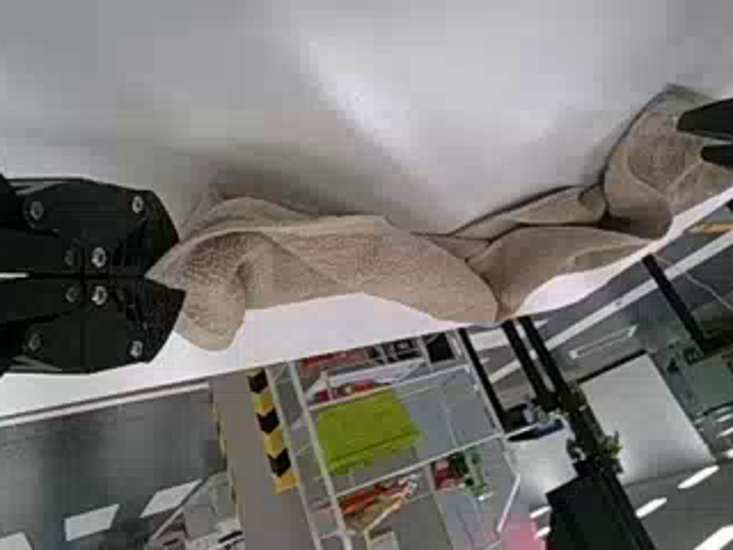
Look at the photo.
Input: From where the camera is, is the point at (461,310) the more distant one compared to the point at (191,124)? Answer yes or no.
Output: Yes
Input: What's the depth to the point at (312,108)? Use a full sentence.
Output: Along the camera's viewing axis, the point at (312,108) is 9.7 inches out.
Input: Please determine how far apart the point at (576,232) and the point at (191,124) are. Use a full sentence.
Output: The actual distance between the point at (576,232) and the point at (191,124) is close to 13.3 inches.
